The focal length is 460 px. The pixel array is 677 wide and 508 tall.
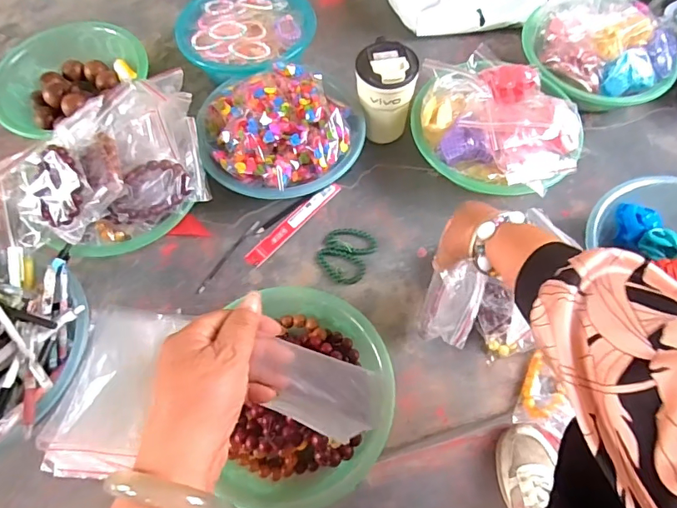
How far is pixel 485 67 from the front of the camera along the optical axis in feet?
2.315

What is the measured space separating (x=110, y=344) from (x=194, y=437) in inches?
15.13

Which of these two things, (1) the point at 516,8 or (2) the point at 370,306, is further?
(1) the point at 516,8

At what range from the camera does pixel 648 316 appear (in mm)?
287

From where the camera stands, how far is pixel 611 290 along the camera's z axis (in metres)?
0.312

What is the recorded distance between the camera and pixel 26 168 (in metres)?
0.577

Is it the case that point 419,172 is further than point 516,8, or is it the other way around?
point 516,8

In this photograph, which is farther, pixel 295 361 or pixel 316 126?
pixel 316 126

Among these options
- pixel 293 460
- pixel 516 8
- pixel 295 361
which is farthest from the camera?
pixel 516 8

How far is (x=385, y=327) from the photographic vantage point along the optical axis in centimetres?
61.2

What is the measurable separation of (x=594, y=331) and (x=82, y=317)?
537 mm

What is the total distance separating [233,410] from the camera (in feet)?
0.932

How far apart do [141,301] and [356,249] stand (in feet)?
0.987

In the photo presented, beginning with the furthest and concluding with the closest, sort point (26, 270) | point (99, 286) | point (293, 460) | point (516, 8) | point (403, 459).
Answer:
1. point (516, 8)
2. point (403, 459)
3. point (99, 286)
4. point (26, 270)
5. point (293, 460)

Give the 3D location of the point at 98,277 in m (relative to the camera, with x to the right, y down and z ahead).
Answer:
(-0.330, 0.033, 0.646)

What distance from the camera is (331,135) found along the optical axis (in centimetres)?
64.7

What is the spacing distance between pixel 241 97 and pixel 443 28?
16.37 inches

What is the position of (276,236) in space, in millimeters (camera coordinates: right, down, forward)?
(-90, -26, 671)

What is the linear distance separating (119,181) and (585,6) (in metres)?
0.751

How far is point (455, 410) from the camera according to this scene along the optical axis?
1.844 ft

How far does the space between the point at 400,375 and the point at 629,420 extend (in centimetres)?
32.5

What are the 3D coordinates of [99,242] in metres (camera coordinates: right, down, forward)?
(-0.309, -0.014, 0.609)

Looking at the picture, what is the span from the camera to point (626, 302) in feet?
0.983
